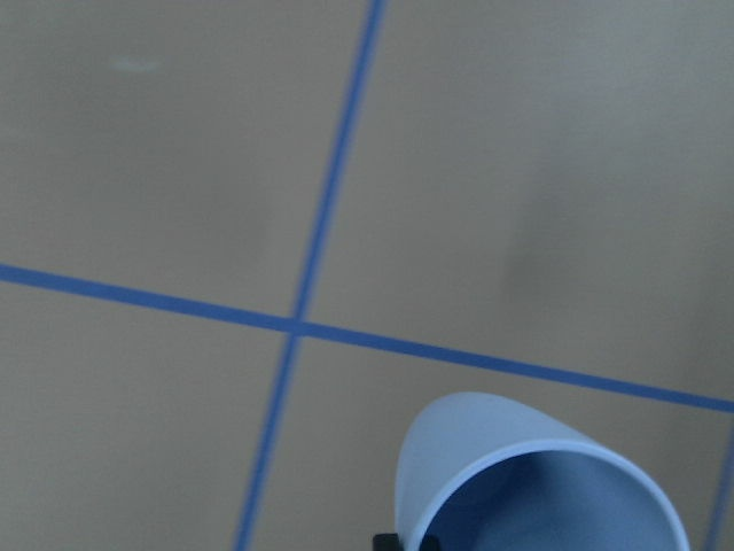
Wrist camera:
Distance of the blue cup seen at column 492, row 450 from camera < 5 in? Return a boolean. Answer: False
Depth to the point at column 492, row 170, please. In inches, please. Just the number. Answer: 15
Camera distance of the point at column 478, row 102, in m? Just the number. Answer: 0.39
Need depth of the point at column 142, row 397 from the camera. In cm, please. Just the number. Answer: 35
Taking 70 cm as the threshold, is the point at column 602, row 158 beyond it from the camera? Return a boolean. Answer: False
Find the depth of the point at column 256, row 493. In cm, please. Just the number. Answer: 37
